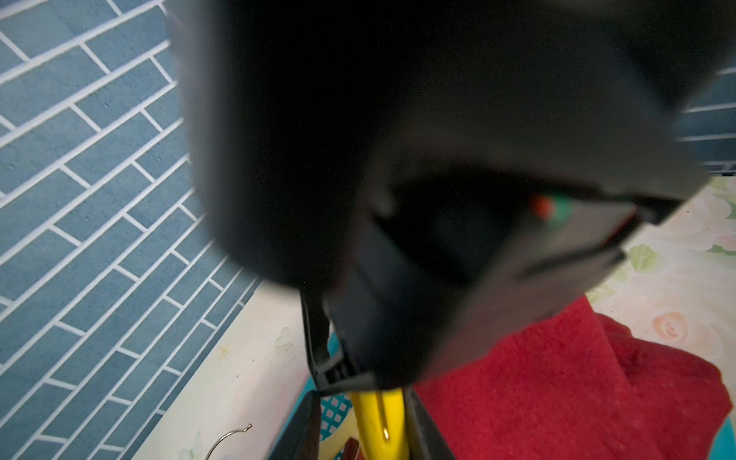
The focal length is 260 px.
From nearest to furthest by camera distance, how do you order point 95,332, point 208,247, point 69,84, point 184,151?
point 69,84
point 95,332
point 184,151
point 208,247

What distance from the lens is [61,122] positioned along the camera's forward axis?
0.326 m

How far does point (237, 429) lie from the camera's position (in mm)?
355

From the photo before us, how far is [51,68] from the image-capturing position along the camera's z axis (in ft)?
1.033

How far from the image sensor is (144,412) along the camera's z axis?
0.430 meters

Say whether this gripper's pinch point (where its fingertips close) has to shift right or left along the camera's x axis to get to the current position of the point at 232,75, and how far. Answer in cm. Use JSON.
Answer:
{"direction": "left", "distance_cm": 1.6}

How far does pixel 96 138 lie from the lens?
0.351m

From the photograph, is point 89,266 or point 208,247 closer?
point 89,266

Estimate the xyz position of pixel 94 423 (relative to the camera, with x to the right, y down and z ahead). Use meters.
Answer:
(-0.395, 0.245, 0.381)

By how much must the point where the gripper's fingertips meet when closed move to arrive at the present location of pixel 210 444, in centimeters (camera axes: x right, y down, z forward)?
(-20.7, 20.6, 26.0)

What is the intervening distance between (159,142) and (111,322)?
0.267m

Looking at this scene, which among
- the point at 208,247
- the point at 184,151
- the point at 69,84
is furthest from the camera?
the point at 208,247

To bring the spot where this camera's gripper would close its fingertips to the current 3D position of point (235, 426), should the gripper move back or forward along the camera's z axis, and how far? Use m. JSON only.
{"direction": "forward", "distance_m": 0.263}

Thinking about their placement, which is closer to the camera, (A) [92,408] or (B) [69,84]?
(B) [69,84]

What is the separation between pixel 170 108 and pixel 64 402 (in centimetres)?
42.4

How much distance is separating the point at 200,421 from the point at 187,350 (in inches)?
5.38

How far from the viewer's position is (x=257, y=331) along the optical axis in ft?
1.494

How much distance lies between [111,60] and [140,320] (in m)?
0.356

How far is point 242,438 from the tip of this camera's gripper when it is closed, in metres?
0.348

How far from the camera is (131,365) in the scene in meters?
0.410

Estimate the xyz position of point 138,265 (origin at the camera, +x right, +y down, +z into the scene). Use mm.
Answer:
(-347, 27, 404)

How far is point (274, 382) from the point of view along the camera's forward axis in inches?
14.89

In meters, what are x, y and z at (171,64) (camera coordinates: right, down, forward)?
(-0.298, -0.270, 0.408)

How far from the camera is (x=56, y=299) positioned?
337 mm

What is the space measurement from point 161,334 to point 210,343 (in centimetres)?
8.0

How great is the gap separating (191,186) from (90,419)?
0.359m

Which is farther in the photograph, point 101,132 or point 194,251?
point 194,251
